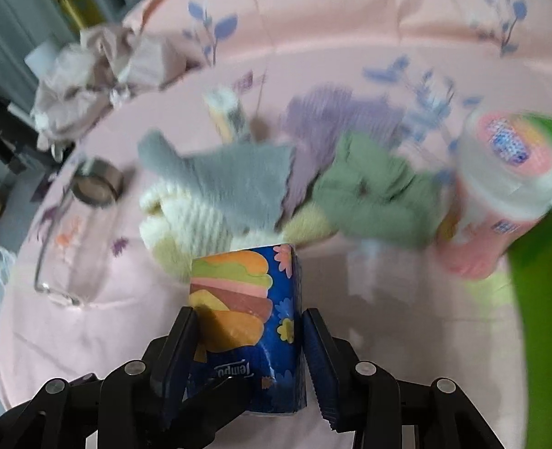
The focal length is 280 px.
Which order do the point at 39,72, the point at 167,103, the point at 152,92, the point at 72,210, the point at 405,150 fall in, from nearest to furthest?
the point at 405,150
the point at 72,210
the point at 167,103
the point at 152,92
the point at 39,72

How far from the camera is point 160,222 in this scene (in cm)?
23.8

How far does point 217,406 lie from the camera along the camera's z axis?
8.2 centimetres

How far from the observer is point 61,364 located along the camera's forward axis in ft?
0.630

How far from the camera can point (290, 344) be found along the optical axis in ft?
0.322

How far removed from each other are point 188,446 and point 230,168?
17.5 cm

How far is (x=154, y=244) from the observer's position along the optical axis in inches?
8.66

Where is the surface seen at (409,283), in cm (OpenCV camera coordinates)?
(9.2, 3.9, 17.5)

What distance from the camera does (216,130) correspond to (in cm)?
32.3

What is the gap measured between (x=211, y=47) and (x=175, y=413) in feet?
1.912

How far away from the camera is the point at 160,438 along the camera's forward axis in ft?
0.216

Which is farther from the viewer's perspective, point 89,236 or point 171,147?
point 89,236

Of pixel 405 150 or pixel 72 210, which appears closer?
pixel 405 150

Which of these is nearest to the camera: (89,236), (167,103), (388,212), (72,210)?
(388,212)

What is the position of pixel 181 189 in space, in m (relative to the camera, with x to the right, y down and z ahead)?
(-0.066, -0.025, 0.189)

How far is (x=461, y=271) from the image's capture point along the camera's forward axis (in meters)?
0.160

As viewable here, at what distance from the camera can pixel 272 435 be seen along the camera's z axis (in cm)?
13.8

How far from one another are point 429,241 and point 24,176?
92.93 inches

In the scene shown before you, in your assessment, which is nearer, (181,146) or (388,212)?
(388,212)

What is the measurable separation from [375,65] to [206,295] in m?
0.381

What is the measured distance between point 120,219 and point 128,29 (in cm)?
40.0

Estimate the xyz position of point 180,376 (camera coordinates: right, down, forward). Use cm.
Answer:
(-2.9, 4.8, 7.6)

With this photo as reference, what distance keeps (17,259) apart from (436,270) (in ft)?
1.749
